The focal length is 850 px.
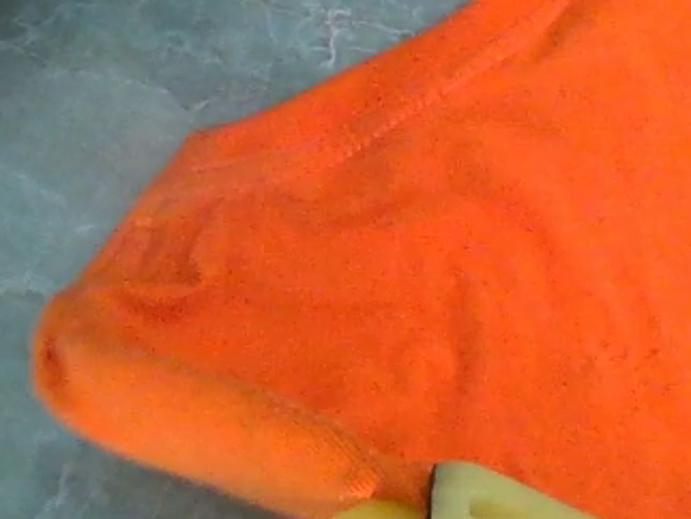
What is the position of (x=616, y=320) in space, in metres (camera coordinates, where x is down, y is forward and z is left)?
(0.023, 0.306, -0.100)

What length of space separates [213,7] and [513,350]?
0.157 m

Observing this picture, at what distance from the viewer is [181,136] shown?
27.7 cm

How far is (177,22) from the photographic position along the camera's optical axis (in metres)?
0.281

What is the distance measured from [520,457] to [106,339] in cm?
14.2

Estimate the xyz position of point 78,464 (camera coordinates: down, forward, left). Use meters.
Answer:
(0.060, 0.260, 0.078)

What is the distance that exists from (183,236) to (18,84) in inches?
2.73

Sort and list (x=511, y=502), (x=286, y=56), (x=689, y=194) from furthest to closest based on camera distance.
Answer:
(x=689, y=194) → (x=286, y=56) → (x=511, y=502)

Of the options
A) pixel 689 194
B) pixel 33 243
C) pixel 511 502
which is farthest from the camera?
pixel 689 194

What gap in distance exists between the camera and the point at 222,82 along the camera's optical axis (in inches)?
11.12

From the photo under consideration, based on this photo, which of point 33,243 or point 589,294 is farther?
point 589,294

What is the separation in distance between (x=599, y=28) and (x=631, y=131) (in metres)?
0.042

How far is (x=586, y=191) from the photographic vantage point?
310mm

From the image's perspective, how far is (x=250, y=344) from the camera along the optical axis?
267 millimetres

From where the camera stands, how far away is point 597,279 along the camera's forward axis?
0.307 m

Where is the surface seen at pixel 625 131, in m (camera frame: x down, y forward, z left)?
(-0.049, 0.317, -0.109)

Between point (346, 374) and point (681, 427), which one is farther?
point (681, 427)

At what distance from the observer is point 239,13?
0.940 feet

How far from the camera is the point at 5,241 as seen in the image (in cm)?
26.2

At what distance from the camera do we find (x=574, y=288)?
0.304m

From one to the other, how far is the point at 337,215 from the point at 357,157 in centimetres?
2.2

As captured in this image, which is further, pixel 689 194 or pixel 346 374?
pixel 689 194
